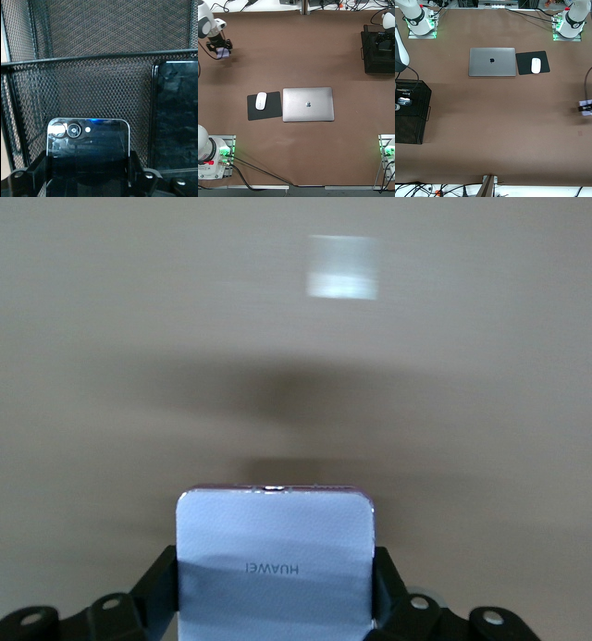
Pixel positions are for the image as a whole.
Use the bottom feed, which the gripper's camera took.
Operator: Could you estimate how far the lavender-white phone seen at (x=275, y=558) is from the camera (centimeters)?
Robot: 12.8 cm
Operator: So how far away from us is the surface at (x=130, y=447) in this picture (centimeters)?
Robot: 20.9 cm
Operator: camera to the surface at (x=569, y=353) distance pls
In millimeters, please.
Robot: 185 mm
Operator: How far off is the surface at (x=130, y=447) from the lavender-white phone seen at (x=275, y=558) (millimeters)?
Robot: 126 mm
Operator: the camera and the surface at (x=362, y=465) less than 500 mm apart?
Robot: Yes
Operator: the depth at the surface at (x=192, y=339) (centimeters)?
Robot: 19.1 cm
